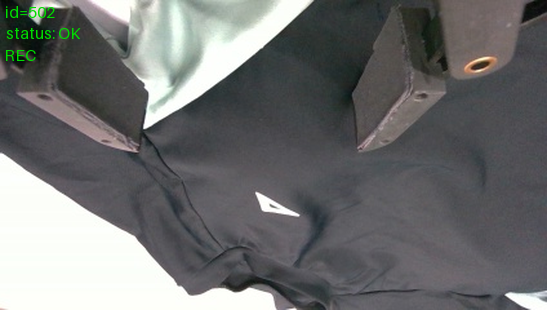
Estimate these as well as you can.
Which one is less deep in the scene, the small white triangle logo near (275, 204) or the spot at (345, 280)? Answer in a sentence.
The closer one is the small white triangle logo near (275, 204).
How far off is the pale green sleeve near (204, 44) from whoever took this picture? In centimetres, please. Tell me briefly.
Approximately 9.9 cm.
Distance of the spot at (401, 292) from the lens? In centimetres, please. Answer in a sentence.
Its depth is about 23.5 cm.
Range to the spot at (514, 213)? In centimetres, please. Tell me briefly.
Approximately 14.8 cm.
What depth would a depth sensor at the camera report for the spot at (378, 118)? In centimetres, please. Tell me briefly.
About 7.5 cm.
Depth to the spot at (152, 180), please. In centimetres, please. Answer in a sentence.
I'd say 16.9 cm.
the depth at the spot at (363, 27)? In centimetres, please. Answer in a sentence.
It's roughly 9.8 cm from the lens.
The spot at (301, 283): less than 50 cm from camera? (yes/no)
Yes.
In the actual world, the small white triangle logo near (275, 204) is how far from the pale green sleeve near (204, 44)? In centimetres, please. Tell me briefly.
Somewhere around 8.3 cm.
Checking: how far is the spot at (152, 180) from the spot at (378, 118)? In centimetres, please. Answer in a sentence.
They're about 14.0 cm apart.
